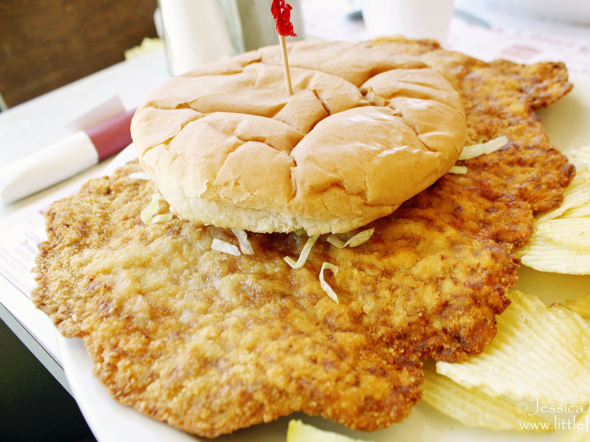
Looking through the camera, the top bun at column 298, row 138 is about 0.178 m away.
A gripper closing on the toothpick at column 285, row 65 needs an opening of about 0.002 m.
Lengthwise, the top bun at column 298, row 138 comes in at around 0.106 m.
